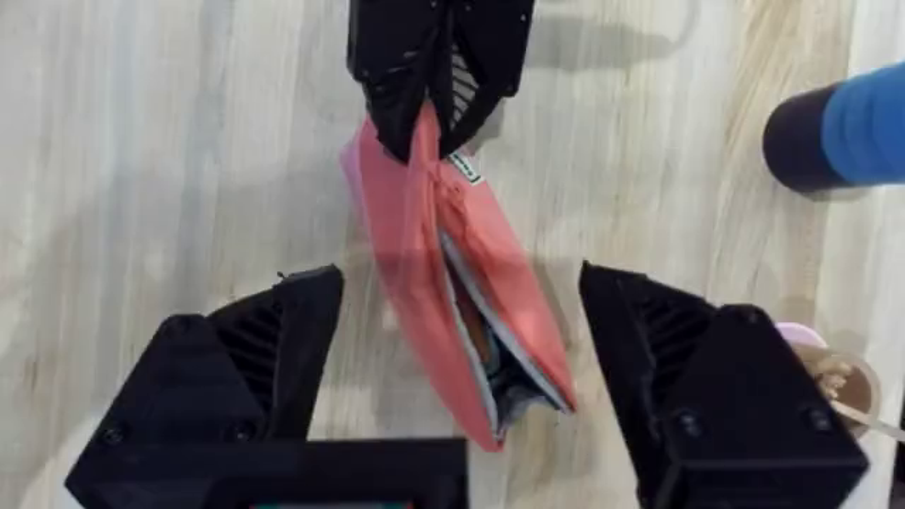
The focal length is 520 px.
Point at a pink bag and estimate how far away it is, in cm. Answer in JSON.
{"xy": [457, 276], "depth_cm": 30.2}
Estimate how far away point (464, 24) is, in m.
0.254
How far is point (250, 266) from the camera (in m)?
0.363
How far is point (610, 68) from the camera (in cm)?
38.1
